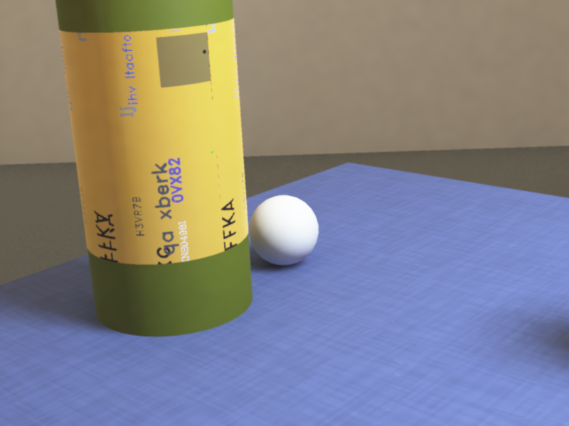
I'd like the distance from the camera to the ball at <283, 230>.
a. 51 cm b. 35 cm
a. 51 cm
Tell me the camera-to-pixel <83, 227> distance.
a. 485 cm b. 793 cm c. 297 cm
c. 297 cm
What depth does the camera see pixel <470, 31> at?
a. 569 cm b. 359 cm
b. 359 cm
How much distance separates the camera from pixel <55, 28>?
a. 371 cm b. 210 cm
a. 371 cm
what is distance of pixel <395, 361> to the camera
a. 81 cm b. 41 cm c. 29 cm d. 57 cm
b. 41 cm
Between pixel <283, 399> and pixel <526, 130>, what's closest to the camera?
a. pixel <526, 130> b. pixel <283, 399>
b. pixel <283, 399>
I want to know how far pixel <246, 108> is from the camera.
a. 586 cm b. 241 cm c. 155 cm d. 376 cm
d. 376 cm
